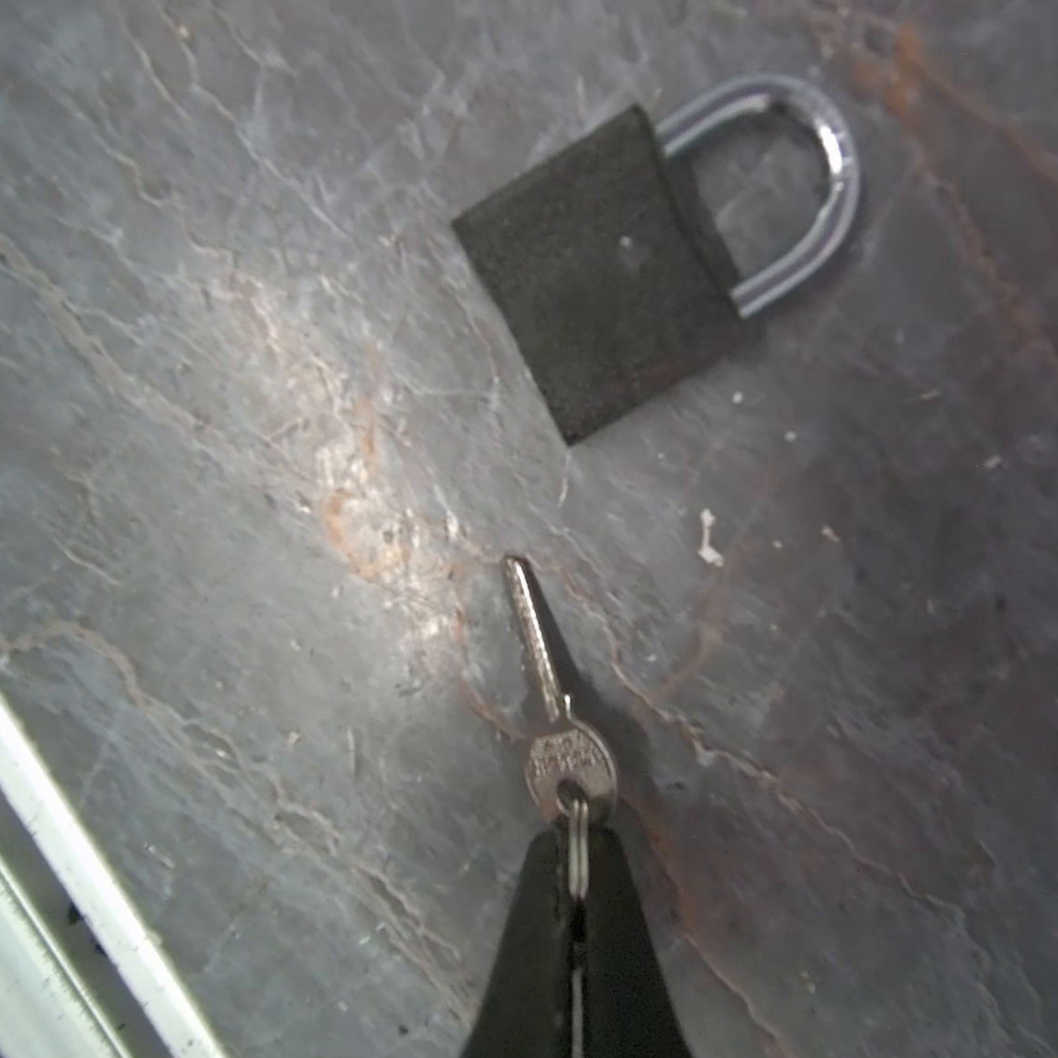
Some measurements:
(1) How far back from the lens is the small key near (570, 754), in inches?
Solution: Around 3.9 inches.
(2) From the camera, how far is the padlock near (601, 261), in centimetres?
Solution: Around 7.9 centimetres.
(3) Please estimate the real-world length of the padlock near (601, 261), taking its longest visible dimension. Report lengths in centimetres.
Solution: Around 5.4 centimetres.
